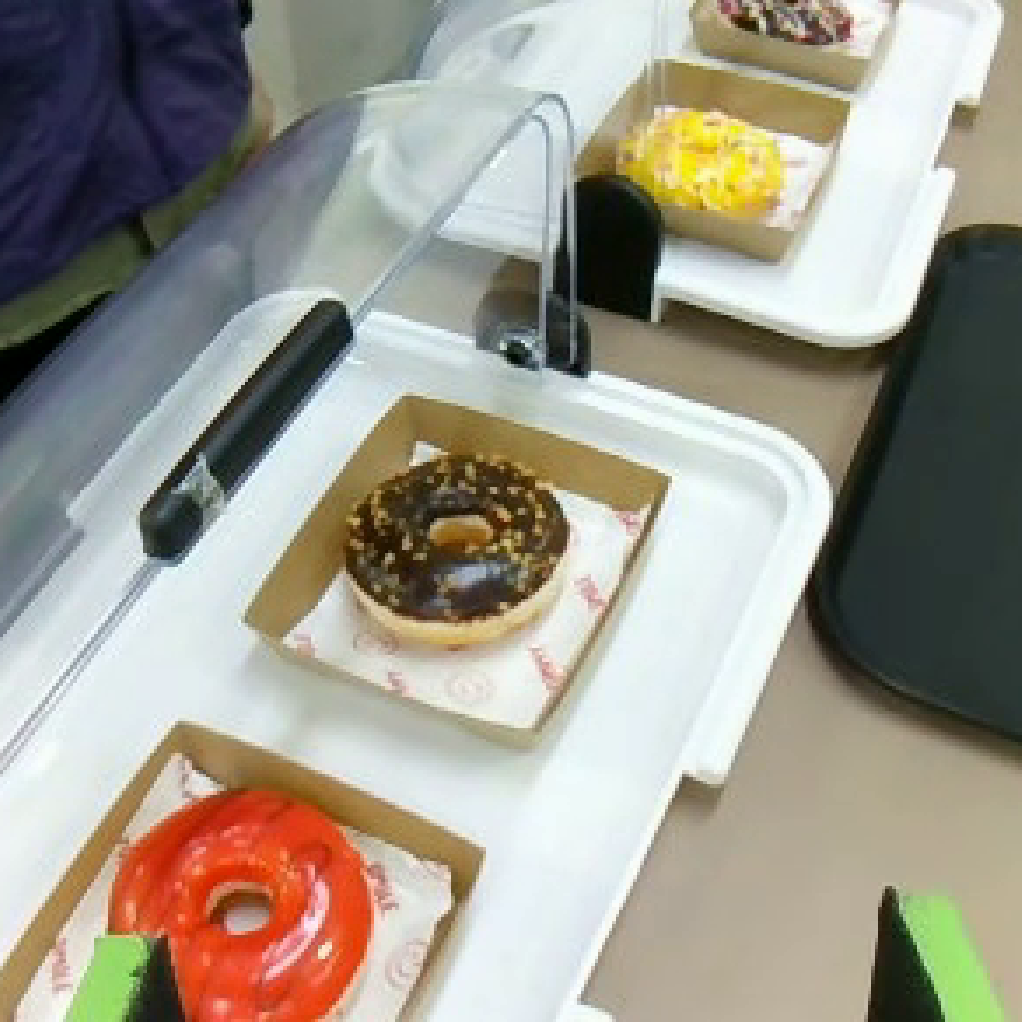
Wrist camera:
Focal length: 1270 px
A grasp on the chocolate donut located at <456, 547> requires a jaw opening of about 9 centimeters.
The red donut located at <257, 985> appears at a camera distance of 39 centimeters.
